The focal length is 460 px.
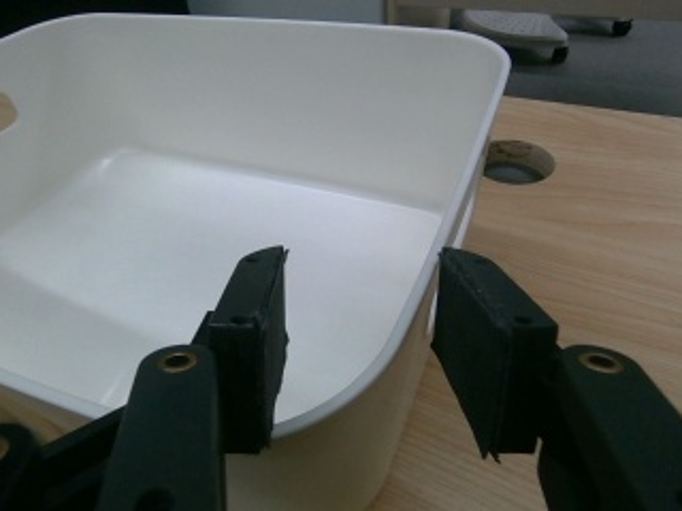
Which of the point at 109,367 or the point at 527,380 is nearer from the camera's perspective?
the point at 527,380

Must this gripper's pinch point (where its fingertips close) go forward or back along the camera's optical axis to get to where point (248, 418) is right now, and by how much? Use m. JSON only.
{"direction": "back", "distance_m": 0.042}

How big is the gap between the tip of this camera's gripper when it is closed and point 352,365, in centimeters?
8.8

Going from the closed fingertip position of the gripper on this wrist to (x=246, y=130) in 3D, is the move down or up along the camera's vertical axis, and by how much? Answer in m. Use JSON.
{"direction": "up", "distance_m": 0.082}

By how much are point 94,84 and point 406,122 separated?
0.20m

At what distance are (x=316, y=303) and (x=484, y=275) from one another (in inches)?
5.45

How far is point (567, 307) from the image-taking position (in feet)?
0.69

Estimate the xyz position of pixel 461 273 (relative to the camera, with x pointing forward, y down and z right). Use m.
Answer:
(0.087, 0.003, 0.022)

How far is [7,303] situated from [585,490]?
0.27m

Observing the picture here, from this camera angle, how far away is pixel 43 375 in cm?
20.2

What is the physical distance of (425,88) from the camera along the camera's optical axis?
0.22 m

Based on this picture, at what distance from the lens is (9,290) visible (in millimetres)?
241

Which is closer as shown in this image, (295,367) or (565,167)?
(295,367)

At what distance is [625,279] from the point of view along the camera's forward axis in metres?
0.22

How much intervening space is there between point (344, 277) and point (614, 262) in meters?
0.13

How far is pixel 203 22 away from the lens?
0.809 ft

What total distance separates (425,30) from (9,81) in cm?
23.4

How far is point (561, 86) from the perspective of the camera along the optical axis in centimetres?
155.6

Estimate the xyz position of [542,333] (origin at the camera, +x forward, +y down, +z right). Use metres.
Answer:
(0.069, 0.011, 0.029)

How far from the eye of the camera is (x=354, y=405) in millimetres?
77

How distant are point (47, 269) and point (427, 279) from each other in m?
0.24

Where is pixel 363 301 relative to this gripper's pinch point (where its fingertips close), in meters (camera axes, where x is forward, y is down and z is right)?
(0.102, 0.015, 0.006)

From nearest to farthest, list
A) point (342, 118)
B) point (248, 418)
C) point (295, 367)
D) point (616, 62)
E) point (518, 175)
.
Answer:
1. point (248, 418)
2. point (295, 367)
3. point (342, 118)
4. point (518, 175)
5. point (616, 62)

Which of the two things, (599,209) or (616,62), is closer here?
(599,209)

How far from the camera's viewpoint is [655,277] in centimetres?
21.9

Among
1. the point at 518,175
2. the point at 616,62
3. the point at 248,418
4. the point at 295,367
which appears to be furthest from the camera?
the point at 616,62

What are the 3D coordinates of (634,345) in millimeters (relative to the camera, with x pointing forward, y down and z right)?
(195, 37, 121)
